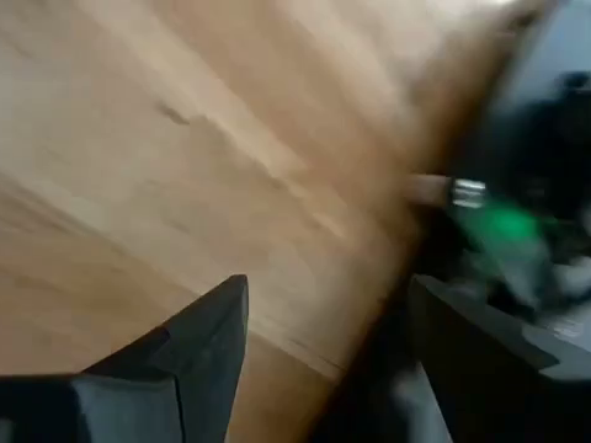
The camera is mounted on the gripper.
Q1. Which sits in front relative to the camera, the point at (331, 302) or the point at (24, 43)?
A1. point at (24, 43)

Q2. Estimate how far from the lens the point at (94, 330) is. Give it in millimetres. Number only.
A2. 113

Q3. So how far away from us is the point at (356, 175) in this picture, in millimetres? Number only.
A3. 153

Q4. Of the point at (421, 352) and the point at (229, 115), which is a longer way from the camera?
A4. point at (229, 115)

Q5. Give me the direct distance from the point at (24, 43) to the point at (456, 361). Give it in millimetres. Number only.
A5. 122

Q6. Could you estimate how far the point at (456, 361) is from the camera, in millimetres? Number only.
A6. 82

